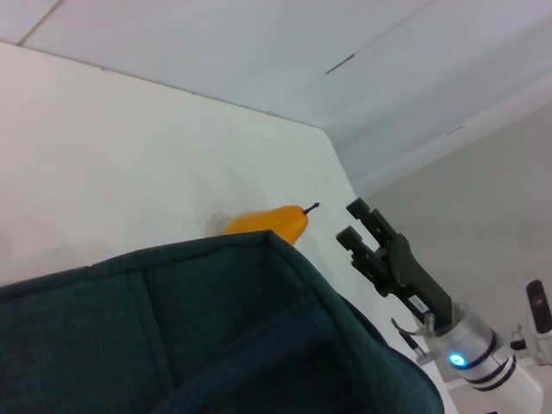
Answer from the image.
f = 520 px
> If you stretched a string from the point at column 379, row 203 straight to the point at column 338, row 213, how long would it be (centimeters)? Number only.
89.0
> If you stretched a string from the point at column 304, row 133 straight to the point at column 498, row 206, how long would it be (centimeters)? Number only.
91.3
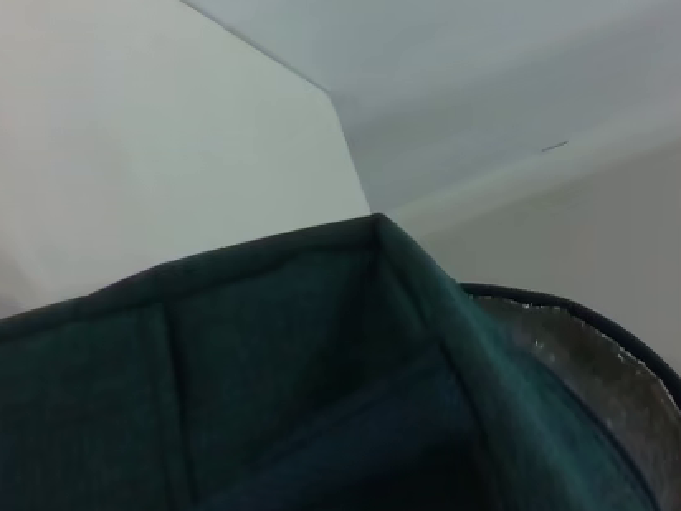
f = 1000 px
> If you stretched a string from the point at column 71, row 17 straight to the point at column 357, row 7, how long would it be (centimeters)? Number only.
27.3
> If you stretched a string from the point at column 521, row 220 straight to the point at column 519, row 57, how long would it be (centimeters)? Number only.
68.8
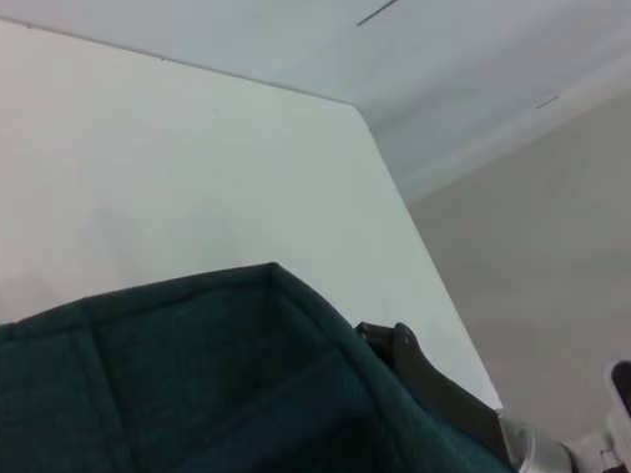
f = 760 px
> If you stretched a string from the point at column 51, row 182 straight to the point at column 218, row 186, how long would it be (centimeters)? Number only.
16.9
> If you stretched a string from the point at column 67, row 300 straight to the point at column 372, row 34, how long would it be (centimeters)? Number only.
43.1
